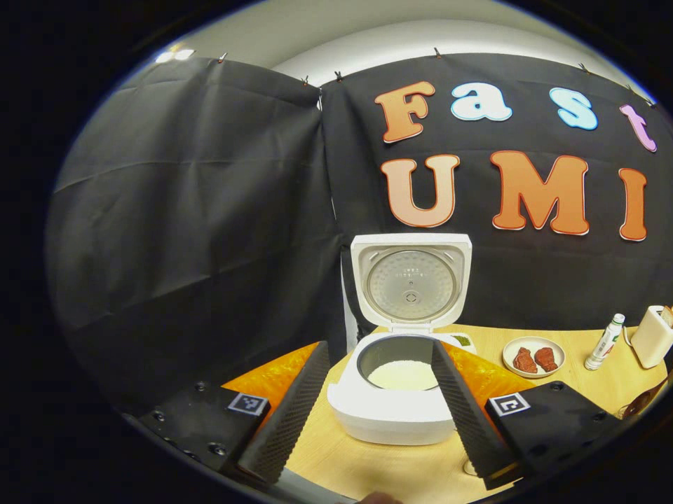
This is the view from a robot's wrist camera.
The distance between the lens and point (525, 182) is 49.0 cm.
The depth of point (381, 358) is 47.0 cm.
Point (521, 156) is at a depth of 47.3 cm.
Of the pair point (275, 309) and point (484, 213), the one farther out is point (275, 309).
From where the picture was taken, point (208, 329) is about 59.8 cm away.
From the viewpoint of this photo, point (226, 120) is 61.5 cm away.
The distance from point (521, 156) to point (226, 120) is 102.5 cm.
